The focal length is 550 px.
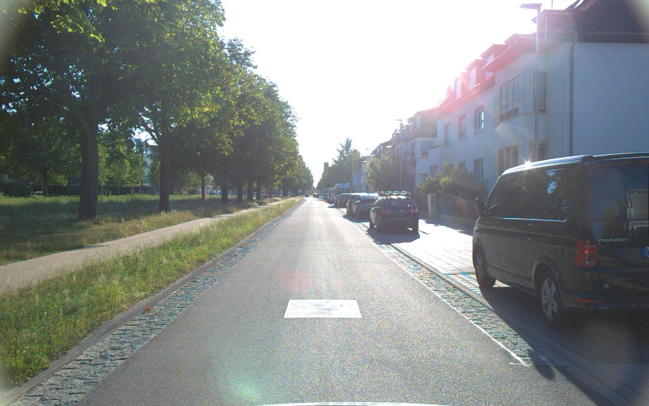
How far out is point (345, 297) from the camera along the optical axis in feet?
27.4

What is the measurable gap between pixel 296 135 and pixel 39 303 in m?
53.9

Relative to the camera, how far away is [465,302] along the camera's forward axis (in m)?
8.24

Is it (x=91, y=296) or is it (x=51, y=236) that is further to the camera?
(x=51, y=236)

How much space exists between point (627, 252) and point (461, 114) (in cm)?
3297

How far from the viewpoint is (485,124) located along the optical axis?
3224cm

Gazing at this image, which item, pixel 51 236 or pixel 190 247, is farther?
pixel 51 236

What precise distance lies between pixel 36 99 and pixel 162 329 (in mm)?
14449

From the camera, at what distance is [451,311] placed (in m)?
7.44

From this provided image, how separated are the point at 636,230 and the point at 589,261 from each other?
56 cm

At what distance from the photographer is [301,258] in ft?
44.8

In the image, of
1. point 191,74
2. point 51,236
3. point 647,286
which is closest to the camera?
point 647,286

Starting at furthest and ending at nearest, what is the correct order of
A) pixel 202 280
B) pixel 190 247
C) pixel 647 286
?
pixel 190 247 > pixel 202 280 > pixel 647 286

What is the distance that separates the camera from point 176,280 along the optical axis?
9551mm

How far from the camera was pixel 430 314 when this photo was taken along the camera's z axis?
7.22 m

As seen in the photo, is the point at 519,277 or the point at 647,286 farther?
the point at 519,277

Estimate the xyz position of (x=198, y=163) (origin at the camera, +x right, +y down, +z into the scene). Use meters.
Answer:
(-9.26, -2.43, 38.58)

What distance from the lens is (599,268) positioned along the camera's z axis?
580cm

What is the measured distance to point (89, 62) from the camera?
1512 centimetres

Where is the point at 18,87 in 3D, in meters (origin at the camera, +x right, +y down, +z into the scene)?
(-10.19, -3.48, 17.85)

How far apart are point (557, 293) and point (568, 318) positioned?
30cm

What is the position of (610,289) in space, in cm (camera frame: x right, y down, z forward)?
(292, 89, 568)

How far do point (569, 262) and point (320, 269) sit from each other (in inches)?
245
